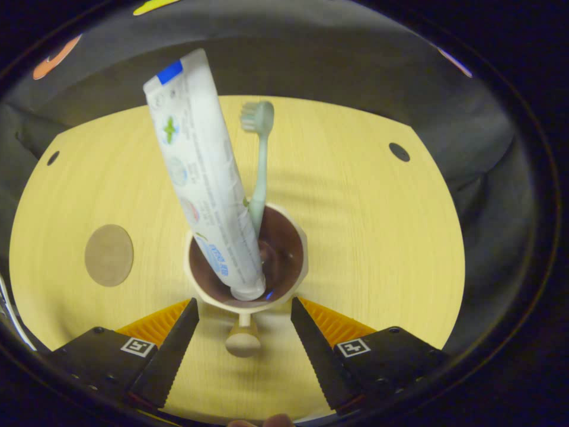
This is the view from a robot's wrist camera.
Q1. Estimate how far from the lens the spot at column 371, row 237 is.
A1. 23.9 cm

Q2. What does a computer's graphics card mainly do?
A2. Renders images for display

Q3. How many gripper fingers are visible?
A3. Two gripper fingers

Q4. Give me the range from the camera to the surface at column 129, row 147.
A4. 22.6 cm

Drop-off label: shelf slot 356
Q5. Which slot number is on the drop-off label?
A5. The label gives slot 356.

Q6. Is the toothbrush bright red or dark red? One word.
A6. Green

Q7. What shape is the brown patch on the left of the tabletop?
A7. It is round.

